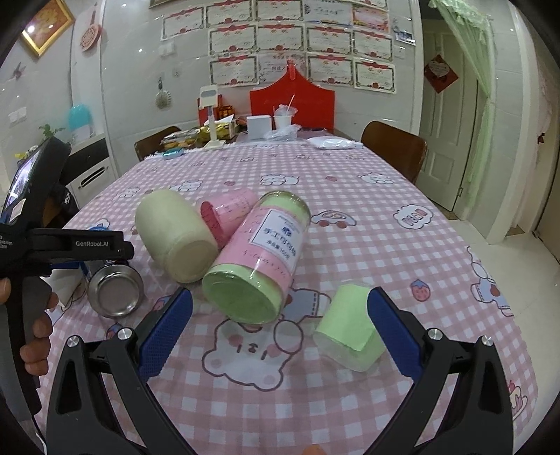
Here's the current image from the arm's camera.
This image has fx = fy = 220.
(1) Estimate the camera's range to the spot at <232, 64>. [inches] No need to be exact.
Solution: Estimated at 36 in.
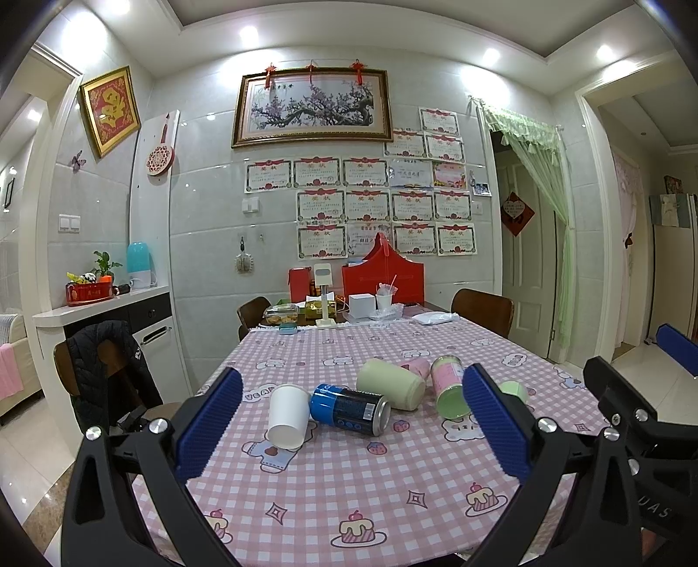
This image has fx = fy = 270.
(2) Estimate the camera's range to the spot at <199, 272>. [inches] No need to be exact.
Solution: Estimated at 56 in.
